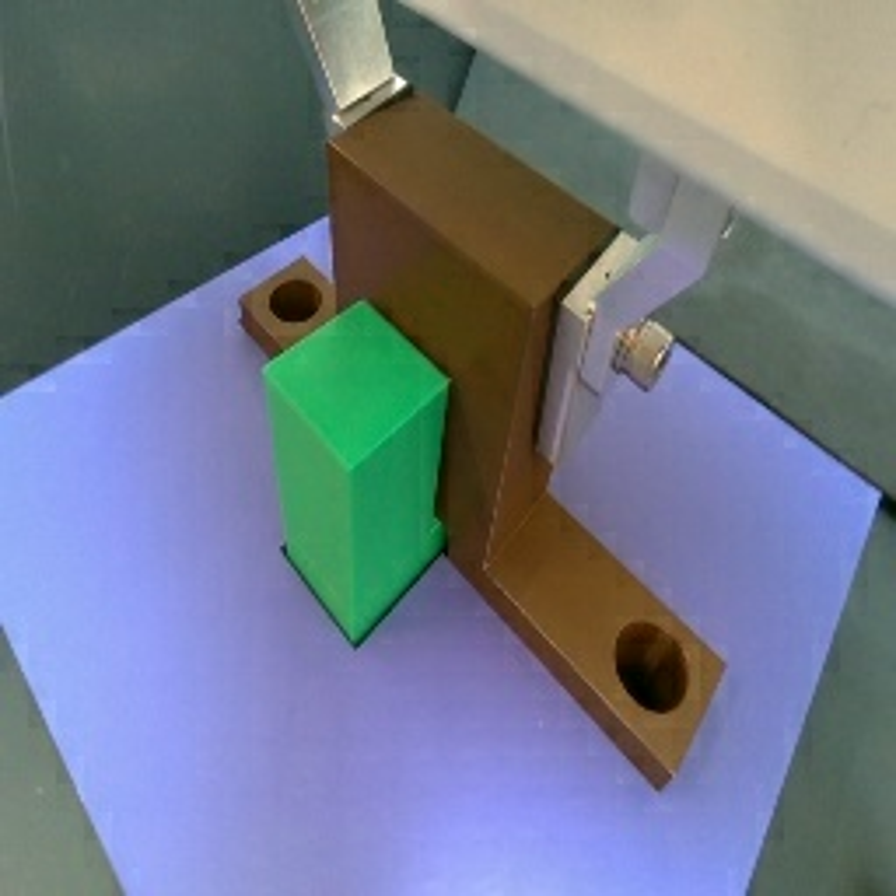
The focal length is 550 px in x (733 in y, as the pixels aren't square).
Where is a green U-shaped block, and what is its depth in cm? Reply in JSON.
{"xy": [355, 411], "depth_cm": 11.7}
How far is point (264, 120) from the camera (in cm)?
29.4
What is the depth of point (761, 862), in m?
0.181
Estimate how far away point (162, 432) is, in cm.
17.8
